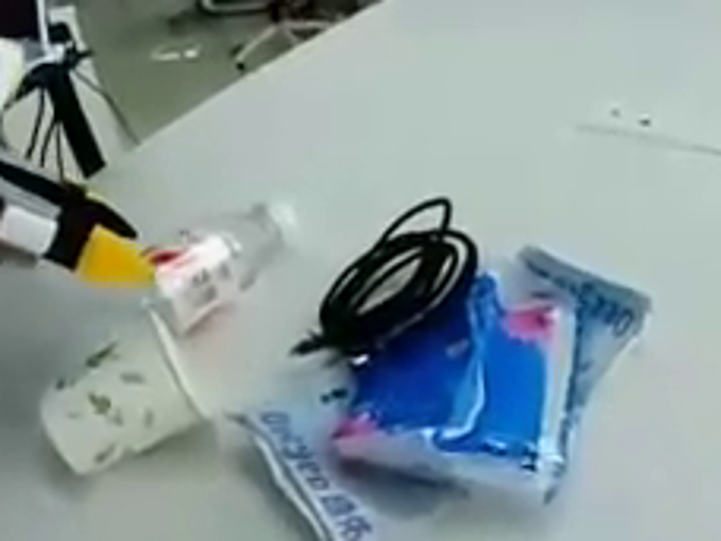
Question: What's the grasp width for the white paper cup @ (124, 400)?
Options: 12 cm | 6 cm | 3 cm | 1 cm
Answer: 6 cm

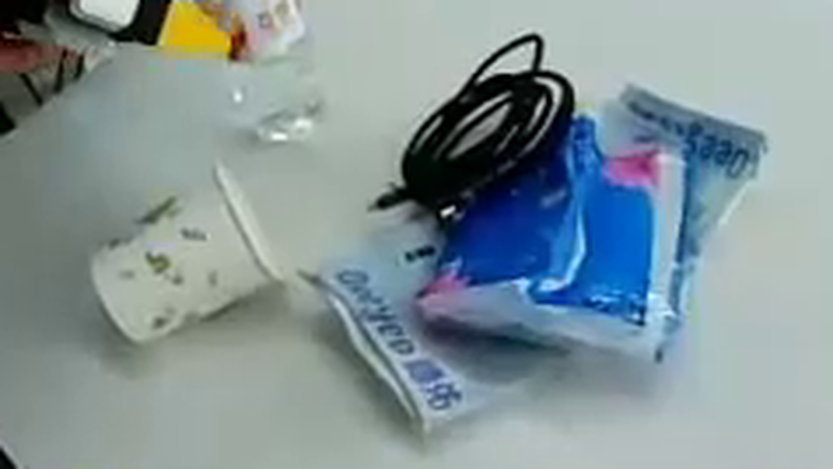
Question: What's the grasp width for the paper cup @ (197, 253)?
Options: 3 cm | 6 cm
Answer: 6 cm

